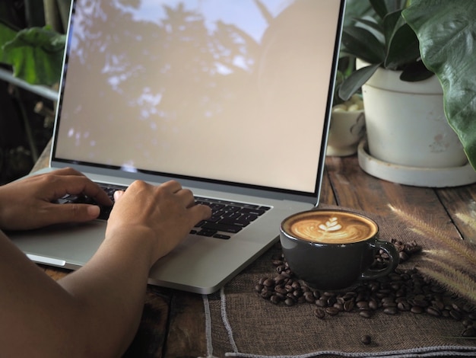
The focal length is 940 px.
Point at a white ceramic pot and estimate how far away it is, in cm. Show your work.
Location: (409, 123)
Endpoints: (357, 62), (451, 166)
Size in the image = √((451 - 357)² + (166 - 62)²) = 140 px
Physical size ≈ 19.2 cm
Depth = focal length · physical size / size in the image = 940 · 19.2 / 140 = 128.9 cm
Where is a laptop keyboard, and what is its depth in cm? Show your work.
Location: (210, 227)
Endpoints: (58, 199), (263, 213)
Size in the image = √((263 - 58)² + (213 - 199)²) = 205 px
Physical size ≈ 24.4 cm
Depth = focal length · physical size / size in the image = 940 · 24.4 / 205 = 111.9 cm
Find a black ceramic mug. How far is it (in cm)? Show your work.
Location: (333, 247)
Endpoints: (280, 238), (397, 258)
Size in the image = √((397 - 280)² + (258 - 238)²) = 119 px
Physical size ≈ 12.0 cm
Depth = focal length · physical size / size in the image = 940 · 12.0 / 119 = 94.8 cm
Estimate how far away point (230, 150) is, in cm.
120.1
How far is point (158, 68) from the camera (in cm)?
124.1
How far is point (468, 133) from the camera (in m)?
0.907
